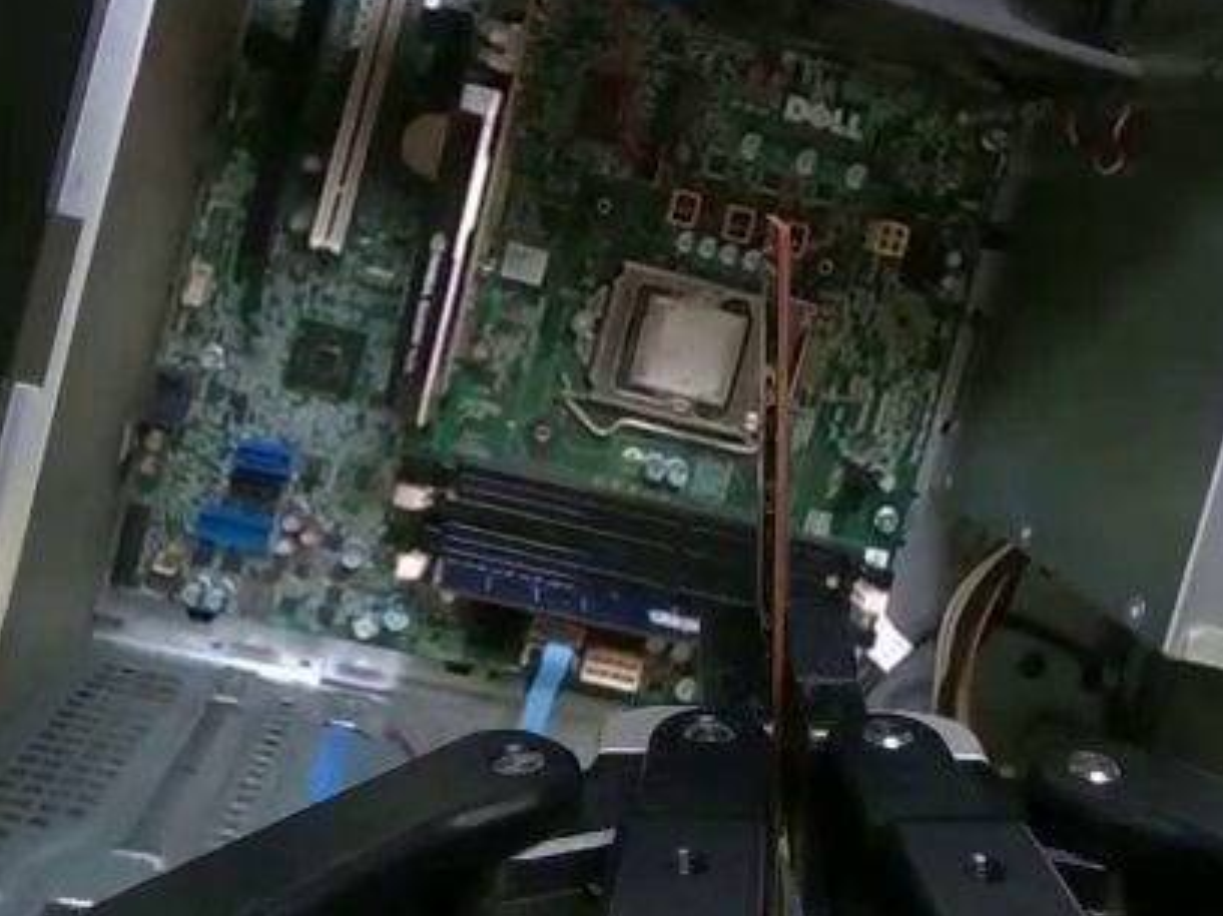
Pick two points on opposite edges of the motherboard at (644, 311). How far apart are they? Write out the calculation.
Real span: about 24.8 cm
Opposite edges: (201, 195), (948, 391)
Span in pixels = sqrt((948 - 201)^2 + (391 - 195)^2) = 772 px
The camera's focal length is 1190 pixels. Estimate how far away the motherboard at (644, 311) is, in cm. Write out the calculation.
Distance = focal length * real span / span in pixels = 1190 * 24.8 / 772 = 38.2 cm
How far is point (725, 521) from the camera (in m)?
0.391
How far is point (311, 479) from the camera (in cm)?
37.3
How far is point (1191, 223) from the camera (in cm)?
29.2
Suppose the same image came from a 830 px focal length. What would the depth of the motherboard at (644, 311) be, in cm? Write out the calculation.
Distance = focal length * real span / span in pixels = 830 * 24.8 / 772 = 26.7 cm
